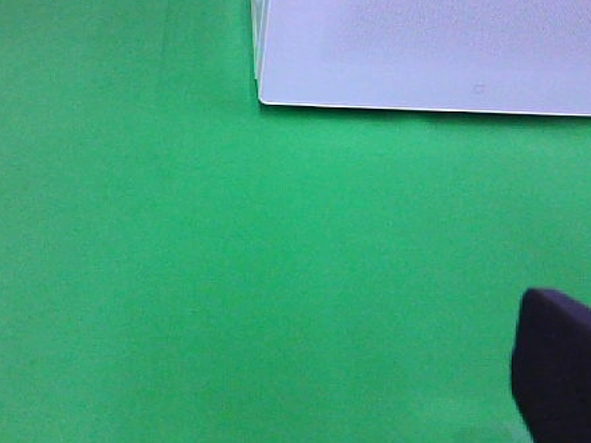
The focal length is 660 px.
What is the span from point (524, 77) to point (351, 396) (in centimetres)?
29.7

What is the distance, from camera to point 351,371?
411mm

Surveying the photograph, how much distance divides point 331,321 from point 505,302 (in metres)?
0.118

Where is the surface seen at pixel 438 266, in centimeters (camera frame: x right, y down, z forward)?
(9.7, 3.0, 46.5)

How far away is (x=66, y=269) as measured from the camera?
1.415ft

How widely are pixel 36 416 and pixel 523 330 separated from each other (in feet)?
1.060

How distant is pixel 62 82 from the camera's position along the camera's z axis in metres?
0.542

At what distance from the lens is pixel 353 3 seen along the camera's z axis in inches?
18.58

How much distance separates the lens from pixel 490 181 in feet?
1.705

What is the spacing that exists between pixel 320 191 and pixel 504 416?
191 mm

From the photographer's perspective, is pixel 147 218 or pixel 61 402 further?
pixel 147 218

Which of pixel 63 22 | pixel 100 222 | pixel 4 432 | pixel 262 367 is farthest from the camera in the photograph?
pixel 63 22

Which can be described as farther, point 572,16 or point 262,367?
point 572,16

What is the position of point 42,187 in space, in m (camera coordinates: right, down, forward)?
(-0.184, -0.025, 0.472)

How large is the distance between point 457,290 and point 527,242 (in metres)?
0.072

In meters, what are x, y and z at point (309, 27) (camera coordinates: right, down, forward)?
(0.011, -0.144, 0.484)

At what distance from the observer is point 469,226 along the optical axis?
19.30 inches

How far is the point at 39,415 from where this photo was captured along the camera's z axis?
372mm

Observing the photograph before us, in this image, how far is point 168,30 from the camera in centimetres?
60.1

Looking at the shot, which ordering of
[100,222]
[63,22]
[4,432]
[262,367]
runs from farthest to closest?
1. [63,22]
2. [100,222]
3. [262,367]
4. [4,432]

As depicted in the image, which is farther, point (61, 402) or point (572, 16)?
point (572, 16)

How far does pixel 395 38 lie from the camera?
19.65 inches

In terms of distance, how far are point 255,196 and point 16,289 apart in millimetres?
175
